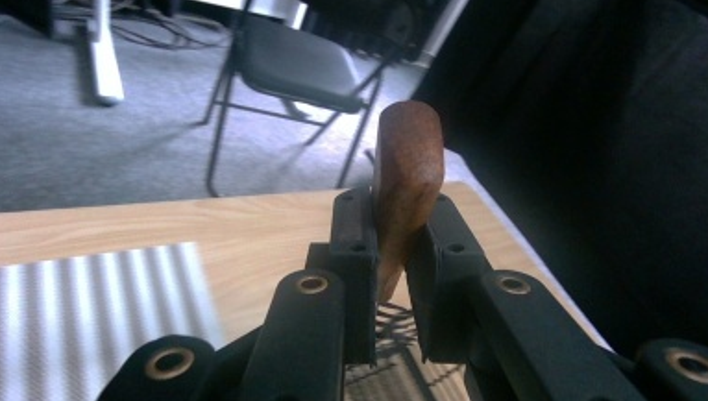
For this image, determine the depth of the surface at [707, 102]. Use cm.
around 106.7 cm

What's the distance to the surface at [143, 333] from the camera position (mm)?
around 329 mm

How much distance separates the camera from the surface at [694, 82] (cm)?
around 109.1 cm

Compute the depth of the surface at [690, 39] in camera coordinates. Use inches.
around 43.4 in

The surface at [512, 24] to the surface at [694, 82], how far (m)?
around 0.571 m

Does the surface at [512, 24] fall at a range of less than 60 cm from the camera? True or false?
false

